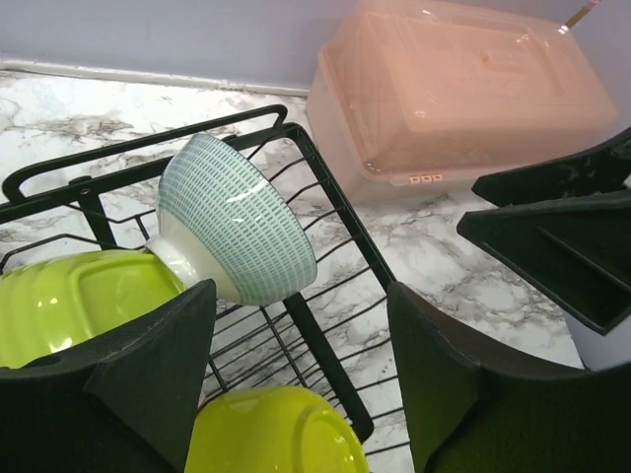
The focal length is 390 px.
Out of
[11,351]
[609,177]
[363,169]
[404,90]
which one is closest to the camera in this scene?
[11,351]

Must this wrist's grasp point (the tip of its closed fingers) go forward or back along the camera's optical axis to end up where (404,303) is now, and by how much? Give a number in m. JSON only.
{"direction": "back", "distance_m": 0.028}

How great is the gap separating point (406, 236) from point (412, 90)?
0.821 ft

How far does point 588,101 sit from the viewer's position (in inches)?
21.70

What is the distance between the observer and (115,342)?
3.44 inches

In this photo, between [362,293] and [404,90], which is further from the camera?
[362,293]

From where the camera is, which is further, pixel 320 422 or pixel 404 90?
pixel 404 90

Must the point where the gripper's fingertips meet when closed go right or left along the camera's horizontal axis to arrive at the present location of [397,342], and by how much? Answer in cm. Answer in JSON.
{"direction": "right", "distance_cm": 3.3}

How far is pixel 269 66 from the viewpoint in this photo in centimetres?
59.4

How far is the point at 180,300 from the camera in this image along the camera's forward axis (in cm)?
12.1

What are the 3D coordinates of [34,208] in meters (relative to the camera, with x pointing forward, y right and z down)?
(0.203, -0.152, -0.017)

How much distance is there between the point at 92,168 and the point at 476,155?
491mm

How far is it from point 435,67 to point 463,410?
45.4 centimetres

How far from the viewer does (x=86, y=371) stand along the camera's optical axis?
67 mm

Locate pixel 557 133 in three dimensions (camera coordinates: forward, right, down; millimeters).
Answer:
(540, 337, -152)

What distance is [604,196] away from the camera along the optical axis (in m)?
0.170

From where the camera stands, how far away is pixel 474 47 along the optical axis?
0.493m

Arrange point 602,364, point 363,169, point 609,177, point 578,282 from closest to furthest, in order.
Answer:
point 578,282
point 609,177
point 363,169
point 602,364

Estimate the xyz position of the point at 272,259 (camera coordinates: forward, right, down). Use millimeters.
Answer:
(197, -24, 9)

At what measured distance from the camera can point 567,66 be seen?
1.855 feet

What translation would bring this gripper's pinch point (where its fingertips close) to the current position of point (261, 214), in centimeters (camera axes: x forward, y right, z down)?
(4.0, -2.1, -3.2)

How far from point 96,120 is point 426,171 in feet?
1.421

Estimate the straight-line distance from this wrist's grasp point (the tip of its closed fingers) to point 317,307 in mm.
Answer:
369

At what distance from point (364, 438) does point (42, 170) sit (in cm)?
38.5

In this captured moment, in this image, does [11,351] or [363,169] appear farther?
[363,169]

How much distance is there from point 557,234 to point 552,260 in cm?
1.4

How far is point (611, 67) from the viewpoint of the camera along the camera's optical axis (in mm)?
601
